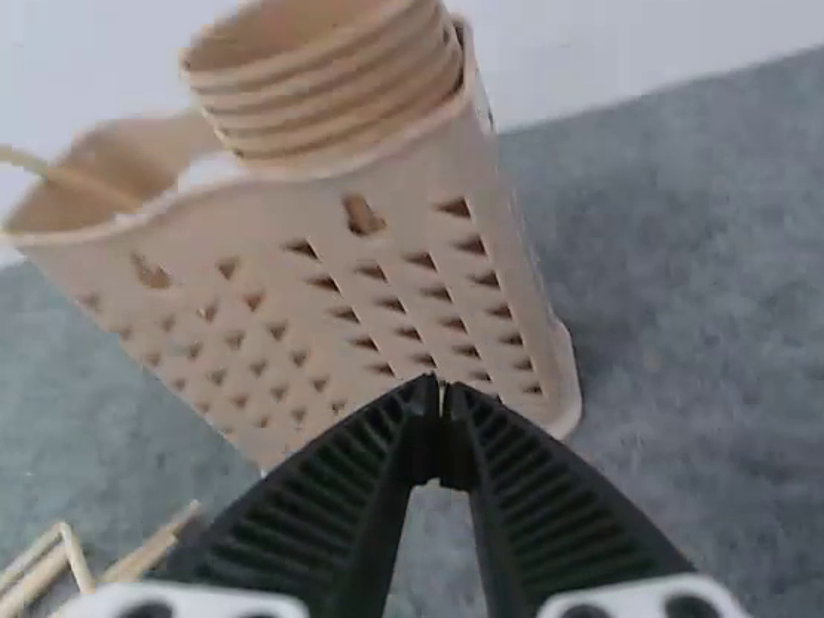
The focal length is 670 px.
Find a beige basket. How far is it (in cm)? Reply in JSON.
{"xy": [275, 317], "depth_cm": 22.0}
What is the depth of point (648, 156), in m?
0.393
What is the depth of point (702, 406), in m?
0.264
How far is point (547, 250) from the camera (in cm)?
36.0
